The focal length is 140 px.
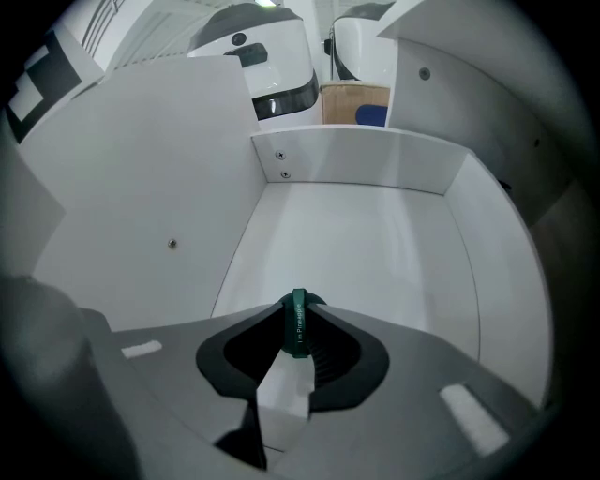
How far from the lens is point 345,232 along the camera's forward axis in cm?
15.6

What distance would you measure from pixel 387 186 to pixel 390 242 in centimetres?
9.4

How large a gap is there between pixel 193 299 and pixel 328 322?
0.373 feet

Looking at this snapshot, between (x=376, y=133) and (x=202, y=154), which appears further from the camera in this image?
(x=376, y=133)

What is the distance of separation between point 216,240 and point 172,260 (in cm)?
4.9

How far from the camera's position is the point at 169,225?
0.08 meters

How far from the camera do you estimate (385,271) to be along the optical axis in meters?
0.13

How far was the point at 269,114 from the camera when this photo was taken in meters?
0.48

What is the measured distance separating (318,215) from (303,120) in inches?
22.92

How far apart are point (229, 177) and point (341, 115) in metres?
0.39

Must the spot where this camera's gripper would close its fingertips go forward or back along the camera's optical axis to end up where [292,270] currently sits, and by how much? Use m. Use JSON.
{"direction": "forward", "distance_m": 0.036}

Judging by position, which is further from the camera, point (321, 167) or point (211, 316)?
point (321, 167)

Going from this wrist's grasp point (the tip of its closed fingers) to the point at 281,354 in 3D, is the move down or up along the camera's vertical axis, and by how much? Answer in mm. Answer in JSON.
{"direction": "down", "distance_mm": 50}

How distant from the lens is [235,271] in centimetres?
15.0

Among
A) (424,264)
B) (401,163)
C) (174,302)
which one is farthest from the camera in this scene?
(401,163)

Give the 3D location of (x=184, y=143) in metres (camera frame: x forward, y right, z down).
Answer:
(0.080, -0.087, -0.071)

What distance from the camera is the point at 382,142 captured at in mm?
135

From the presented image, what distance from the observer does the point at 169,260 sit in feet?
0.27

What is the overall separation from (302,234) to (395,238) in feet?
0.35

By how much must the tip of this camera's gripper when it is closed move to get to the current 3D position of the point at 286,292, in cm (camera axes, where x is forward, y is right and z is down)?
(2.6, -0.4, 0.1)

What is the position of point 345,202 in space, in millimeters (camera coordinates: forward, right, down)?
(179, 63, -45)

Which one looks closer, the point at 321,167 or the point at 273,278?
the point at 273,278

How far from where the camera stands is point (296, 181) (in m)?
0.21

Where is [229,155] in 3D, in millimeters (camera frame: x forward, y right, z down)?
(132, -74, -87)

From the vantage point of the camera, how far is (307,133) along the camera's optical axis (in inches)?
5.82

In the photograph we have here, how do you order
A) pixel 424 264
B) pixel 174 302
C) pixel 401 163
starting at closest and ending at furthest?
pixel 174 302
pixel 424 264
pixel 401 163

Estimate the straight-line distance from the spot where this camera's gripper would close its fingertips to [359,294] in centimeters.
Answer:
6.6
